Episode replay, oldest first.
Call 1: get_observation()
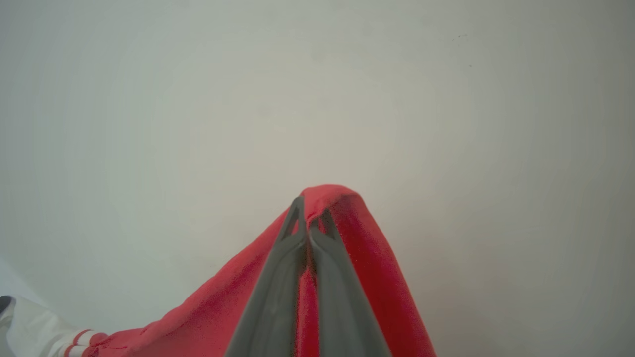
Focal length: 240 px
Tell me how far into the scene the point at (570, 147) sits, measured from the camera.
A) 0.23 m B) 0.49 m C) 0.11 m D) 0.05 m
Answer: A)
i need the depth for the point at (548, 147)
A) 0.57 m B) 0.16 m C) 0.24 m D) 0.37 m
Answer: C)
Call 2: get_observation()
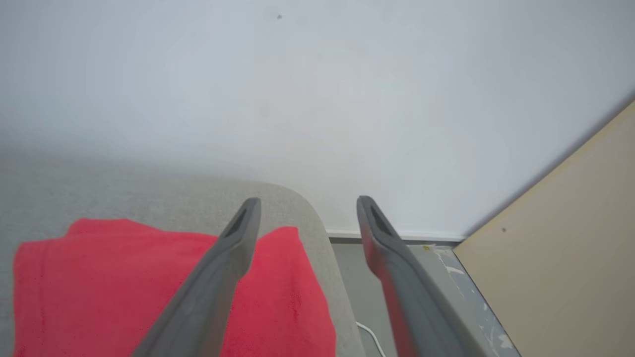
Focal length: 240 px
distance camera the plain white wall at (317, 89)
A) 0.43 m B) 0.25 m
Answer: A)
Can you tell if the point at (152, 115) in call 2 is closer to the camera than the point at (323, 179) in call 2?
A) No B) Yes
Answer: B)
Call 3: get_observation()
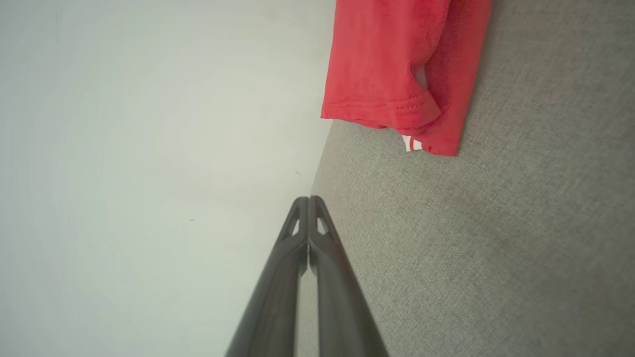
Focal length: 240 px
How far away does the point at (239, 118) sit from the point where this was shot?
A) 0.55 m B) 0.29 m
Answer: A)
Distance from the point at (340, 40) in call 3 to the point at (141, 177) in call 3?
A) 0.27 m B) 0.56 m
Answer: B)
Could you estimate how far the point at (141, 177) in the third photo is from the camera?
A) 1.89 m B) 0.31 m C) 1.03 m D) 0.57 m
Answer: D)
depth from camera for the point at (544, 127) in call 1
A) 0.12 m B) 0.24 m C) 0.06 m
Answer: B)
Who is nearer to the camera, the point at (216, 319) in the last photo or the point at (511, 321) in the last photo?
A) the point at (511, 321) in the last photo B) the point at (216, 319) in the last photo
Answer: A)
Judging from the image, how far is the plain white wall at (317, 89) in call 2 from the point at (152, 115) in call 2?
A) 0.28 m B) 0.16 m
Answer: A)
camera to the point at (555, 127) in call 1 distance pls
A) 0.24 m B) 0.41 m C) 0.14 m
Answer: A)
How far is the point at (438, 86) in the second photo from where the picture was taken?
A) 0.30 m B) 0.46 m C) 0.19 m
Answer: B)
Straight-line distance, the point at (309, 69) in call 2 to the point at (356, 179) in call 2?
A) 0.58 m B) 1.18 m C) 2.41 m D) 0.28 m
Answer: D)
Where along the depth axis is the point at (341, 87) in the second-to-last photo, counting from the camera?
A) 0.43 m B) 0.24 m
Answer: A)
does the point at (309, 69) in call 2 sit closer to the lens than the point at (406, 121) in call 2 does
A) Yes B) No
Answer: A)
